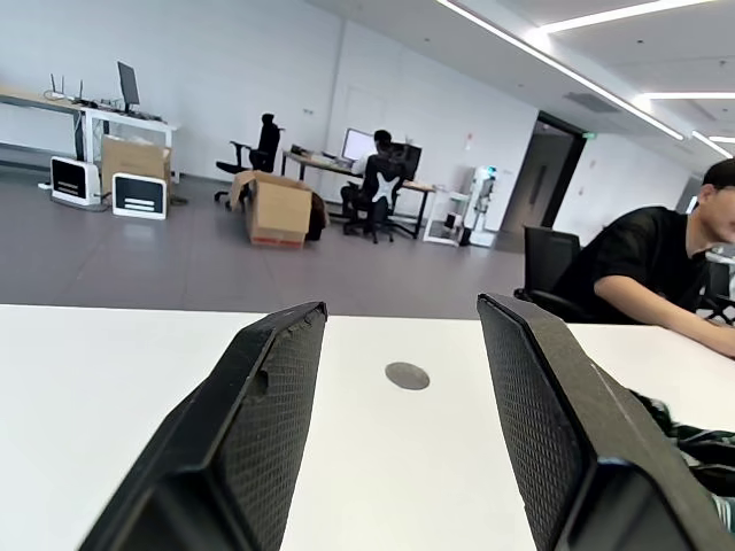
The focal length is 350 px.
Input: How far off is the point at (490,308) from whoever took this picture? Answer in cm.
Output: about 8.9cm
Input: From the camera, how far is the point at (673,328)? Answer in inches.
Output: about 36.0in
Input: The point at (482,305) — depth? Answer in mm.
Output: about 97mm
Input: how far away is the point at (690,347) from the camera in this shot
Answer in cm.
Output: about 86.7cm
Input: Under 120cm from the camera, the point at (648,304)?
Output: yes
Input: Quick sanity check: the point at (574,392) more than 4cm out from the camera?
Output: yes
